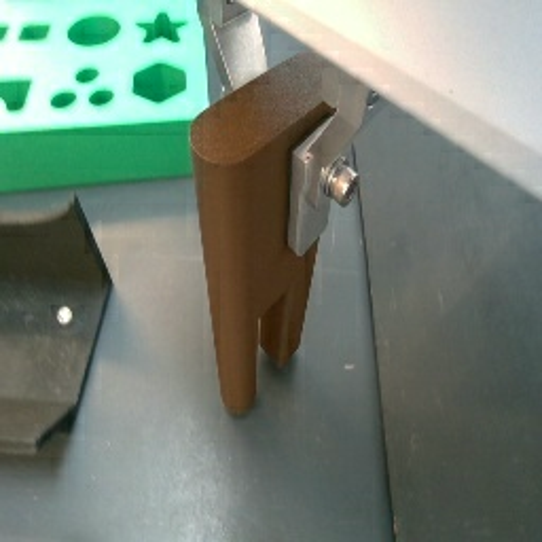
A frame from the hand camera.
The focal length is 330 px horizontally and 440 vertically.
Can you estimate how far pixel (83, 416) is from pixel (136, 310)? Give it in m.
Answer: Estimated: 0.066 m.
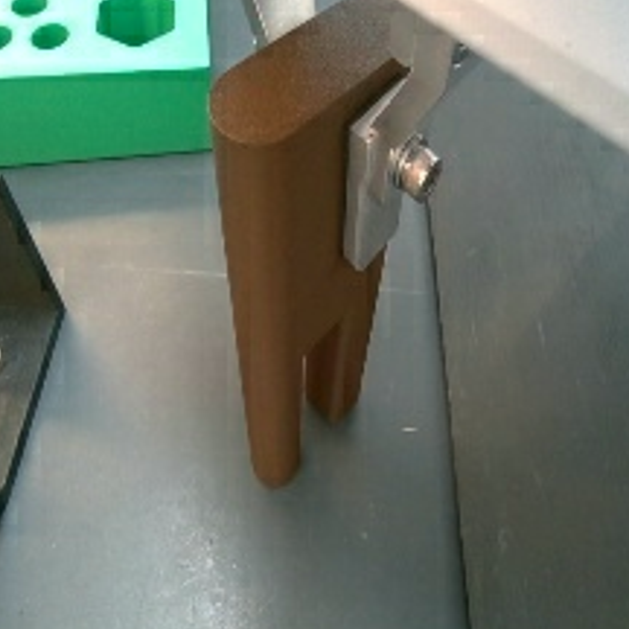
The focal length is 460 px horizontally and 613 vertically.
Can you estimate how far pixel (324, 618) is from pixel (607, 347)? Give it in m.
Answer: Estimated: 0.146 m.
